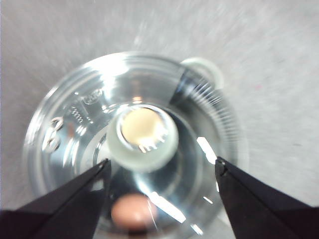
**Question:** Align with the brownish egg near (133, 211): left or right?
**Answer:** left

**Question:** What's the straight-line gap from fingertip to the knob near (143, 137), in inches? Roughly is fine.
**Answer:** 3 inches

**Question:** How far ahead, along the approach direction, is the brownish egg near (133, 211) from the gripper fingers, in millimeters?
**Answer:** 110 millimeters

